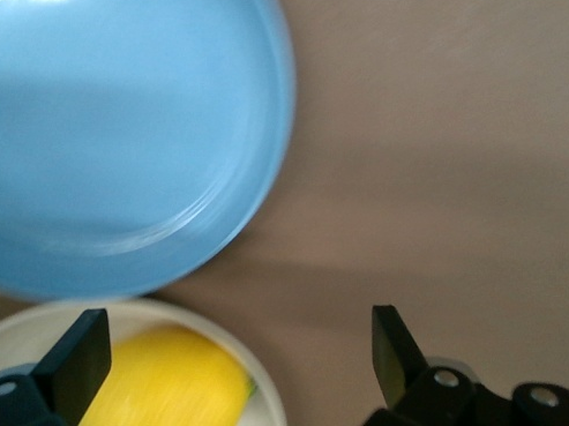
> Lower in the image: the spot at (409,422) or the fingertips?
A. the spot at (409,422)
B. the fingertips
A
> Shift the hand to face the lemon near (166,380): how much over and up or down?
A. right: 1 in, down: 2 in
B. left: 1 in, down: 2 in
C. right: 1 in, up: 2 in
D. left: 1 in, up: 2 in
B
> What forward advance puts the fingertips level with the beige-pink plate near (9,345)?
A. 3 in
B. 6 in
A
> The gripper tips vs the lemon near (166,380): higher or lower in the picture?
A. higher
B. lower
A
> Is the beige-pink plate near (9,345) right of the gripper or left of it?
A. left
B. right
A
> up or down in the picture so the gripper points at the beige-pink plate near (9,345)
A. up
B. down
B
